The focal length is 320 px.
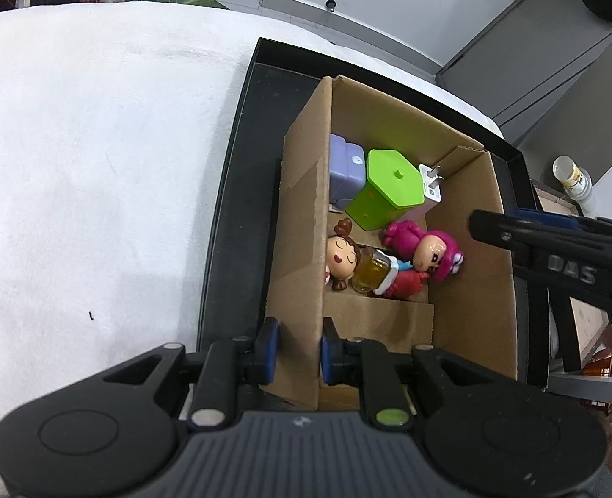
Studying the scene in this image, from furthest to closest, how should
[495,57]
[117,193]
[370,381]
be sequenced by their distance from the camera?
[495,57]
[117,193]
[370,381]

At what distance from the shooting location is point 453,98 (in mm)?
434

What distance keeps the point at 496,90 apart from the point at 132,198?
137.2cm

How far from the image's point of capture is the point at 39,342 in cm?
15.4

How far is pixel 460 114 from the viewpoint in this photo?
35.5cm

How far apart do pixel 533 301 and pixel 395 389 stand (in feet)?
1.35

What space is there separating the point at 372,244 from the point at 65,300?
24.9cm

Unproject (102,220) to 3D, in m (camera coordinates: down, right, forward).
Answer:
(-0.022, -0.151, 0.199)

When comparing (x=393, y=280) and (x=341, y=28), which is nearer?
(x=393, y=280)

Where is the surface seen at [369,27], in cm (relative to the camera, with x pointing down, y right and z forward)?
(-99.3, 29.0, 113.8)

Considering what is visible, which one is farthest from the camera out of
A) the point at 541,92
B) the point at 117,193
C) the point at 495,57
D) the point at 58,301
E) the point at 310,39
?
the point at 495,57

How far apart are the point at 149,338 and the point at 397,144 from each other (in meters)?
0.24

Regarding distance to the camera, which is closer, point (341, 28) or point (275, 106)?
point (275, 106)

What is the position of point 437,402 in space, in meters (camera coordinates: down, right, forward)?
(0.038, 0.033, 0.067)

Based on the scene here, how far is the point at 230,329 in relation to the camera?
214mm

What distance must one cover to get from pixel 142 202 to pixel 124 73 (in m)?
0.15

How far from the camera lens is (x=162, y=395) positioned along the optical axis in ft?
0.22

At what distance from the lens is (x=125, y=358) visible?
0.18 metres

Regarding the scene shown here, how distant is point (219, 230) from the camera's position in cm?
23.1

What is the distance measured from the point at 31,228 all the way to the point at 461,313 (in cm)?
35.0

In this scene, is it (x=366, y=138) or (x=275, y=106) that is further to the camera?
(x=275, y=106)

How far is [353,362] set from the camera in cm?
9.8

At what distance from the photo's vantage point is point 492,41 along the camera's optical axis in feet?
3.27
